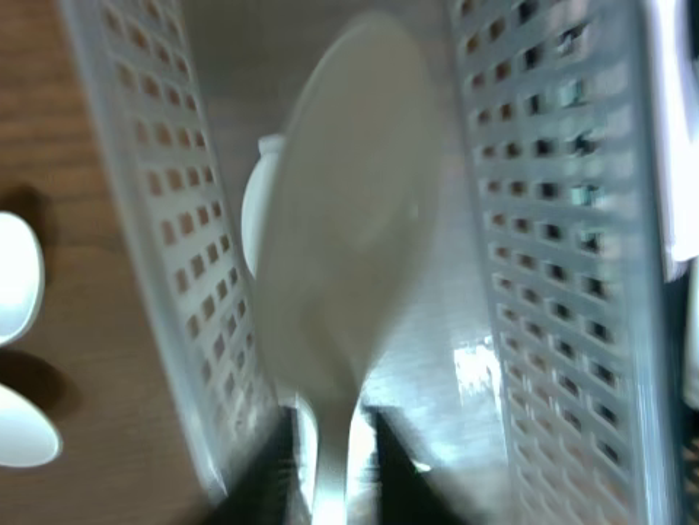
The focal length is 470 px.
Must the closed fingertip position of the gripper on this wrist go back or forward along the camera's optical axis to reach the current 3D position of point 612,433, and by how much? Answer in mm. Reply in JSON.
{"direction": "forward", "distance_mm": 54}

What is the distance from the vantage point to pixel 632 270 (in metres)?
0.129

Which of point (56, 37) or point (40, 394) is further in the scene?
point (40, 394)

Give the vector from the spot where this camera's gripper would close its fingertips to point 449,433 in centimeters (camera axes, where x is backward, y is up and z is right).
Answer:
(-13.4, -4.8, 5.3)

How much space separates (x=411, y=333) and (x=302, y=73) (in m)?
0.121

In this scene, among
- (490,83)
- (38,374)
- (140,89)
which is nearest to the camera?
(140,89)

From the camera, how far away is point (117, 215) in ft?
0.644

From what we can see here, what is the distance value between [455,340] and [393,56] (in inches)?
4.97

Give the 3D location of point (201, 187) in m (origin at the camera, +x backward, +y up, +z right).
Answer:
(-0.171, 0.028, -0.054)

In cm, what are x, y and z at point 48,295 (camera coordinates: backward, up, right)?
(-19.9, -1.4, -13.1)

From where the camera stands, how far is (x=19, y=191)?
18.9 cm

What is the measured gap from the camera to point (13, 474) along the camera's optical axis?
0.213 metres

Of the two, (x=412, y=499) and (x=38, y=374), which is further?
(x=38, y=374)

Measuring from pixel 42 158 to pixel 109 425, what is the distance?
122 mm

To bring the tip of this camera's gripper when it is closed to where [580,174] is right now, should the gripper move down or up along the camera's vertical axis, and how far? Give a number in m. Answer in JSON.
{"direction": "up", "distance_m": 0.059}

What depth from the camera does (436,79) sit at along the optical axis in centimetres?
19.7

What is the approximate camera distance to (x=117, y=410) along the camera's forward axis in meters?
0.212

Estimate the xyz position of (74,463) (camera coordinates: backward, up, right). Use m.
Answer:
(-0.215, -0.094, -0.129)

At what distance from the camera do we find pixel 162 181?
0.132m

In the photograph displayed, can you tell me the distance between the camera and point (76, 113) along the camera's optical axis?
7.33 inches

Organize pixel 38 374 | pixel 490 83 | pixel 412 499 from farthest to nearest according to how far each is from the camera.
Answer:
pixel 38 374 → pixel 490 83 → pixel 412 499

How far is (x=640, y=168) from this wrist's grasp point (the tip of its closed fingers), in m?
0.101

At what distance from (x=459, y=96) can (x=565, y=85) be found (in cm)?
6.8

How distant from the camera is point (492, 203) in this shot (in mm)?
195

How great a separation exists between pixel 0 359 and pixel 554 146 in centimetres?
23.8

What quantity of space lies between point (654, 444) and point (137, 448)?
0.206 meters

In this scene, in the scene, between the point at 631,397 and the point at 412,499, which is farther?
the point at 631,397
